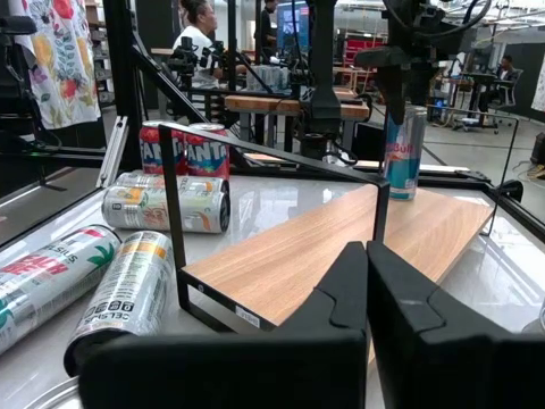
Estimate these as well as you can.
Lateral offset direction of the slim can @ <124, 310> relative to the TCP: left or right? left
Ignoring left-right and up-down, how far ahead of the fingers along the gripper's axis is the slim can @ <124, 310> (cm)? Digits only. 12.9
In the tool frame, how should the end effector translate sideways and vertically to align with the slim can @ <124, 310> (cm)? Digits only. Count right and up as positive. -16.3, -11.4
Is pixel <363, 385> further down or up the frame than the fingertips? down
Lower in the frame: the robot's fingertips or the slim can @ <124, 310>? the slim can @ <124, 310>
